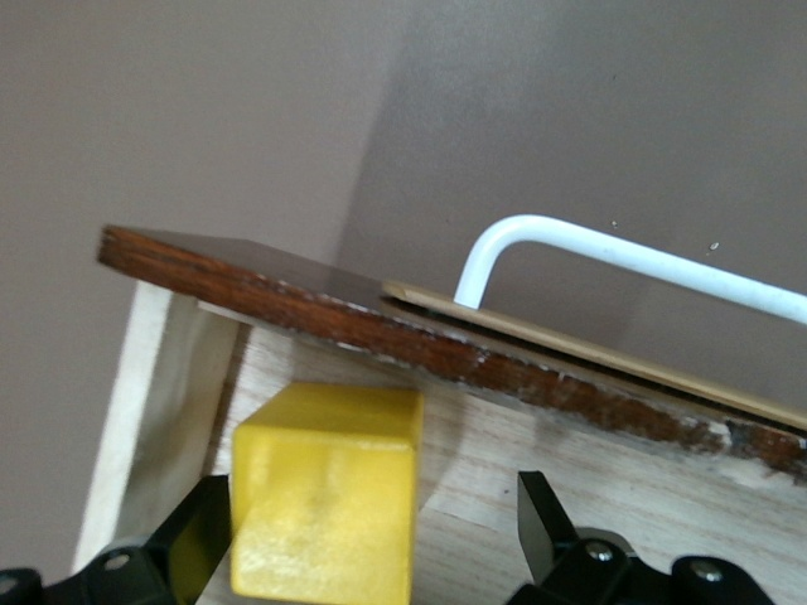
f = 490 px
How would you describe where the white U-shaped bar handle at x=607, y=259 is, relative to the fingers, on all three gripper axes?
[A] right 6.5 cm, then up 7.5 cm, then back 2.3 cm
[B] left 6.5 cm, then down 7.5 cm, then back 2.3 cm
[C] left 6.5 cm, then up 7.5 cm, then back 2.3 cm
[D] right 6.5 cm, then down 7.5 cm, then back 2.3 cm
Answer:
[A] right 6.5 cm, then up 7.5 cm, then back 2.3 cm
Hey, is the block at x=325, y=490 within 2 cm of your fingertips right now?
[A] Yes
[B] No
Answer:
[B] No
